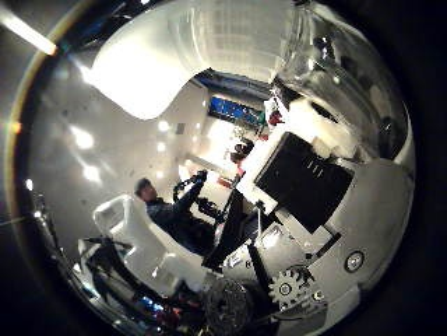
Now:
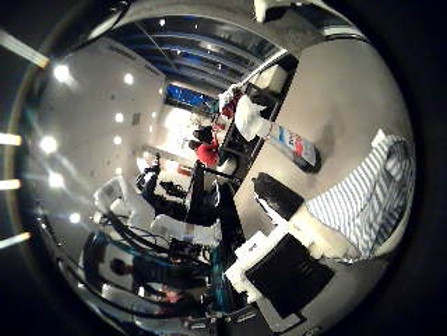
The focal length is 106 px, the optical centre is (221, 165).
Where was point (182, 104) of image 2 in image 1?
[225, 116]
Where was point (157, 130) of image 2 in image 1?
[200, 141]
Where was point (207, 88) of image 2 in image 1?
[250, 100]
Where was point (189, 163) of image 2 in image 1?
[229, 175]
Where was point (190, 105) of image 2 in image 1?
[233, 117]
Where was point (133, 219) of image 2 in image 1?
[132, 255]
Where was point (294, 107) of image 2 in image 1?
out of view
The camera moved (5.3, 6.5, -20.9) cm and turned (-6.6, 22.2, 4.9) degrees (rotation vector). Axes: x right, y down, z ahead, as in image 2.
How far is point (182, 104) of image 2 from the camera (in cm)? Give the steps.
In image 1: (225, 116)
Lens distortion: too large to triangulate
Depth by eye ≈ 599.6 cm
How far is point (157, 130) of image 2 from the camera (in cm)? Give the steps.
In image 1: (200, 141)
Lens distortion: too large to triangulate
Depth by eye ≈ 568.1 cm
